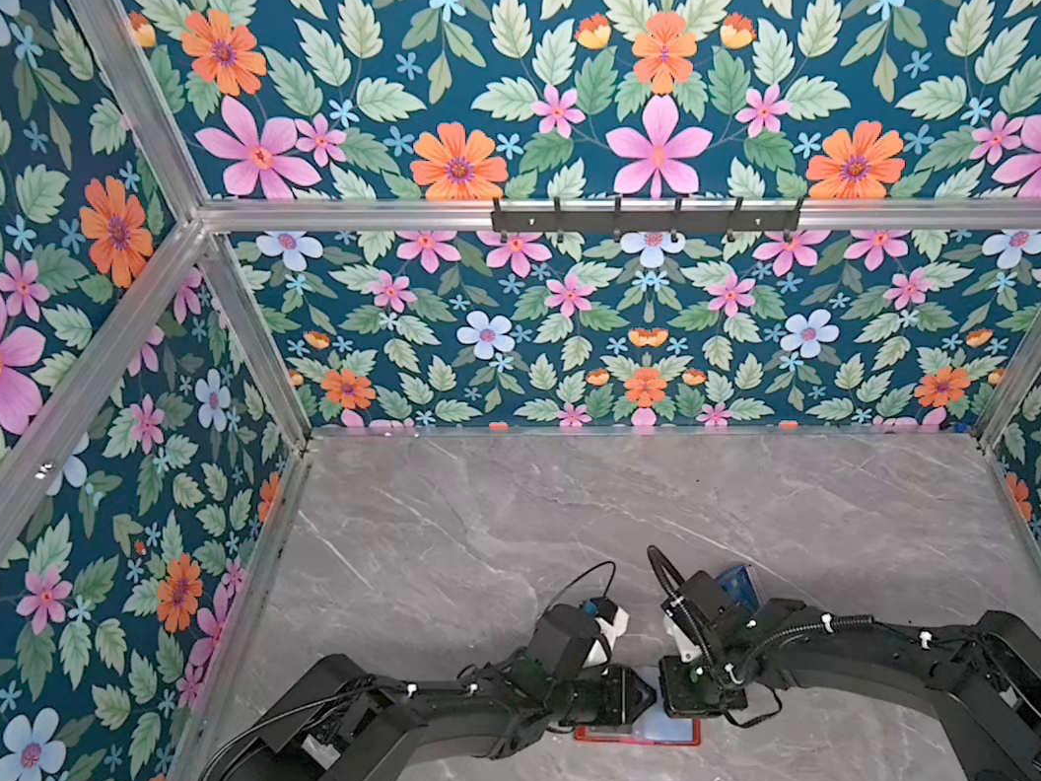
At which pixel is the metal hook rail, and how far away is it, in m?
(737, 222), 0.935 m
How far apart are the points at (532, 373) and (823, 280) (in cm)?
46.8
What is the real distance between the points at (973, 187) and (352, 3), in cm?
77.4
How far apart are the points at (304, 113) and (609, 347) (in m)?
0.51
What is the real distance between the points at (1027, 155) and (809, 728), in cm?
76.7
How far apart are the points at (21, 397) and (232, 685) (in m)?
0.45
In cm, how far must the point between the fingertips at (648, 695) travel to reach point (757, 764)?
15.5
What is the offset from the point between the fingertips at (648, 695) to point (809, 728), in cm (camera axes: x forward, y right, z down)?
0.7, 20.5, 4.3
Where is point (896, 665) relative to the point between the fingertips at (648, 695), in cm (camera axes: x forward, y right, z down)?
-35.5, 17.0, -12.0
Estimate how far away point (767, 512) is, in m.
1.13
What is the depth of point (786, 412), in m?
1.25
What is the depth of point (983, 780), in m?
0.51
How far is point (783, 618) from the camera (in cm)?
68.2
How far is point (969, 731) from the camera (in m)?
0.49
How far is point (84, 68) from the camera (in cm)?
77.9
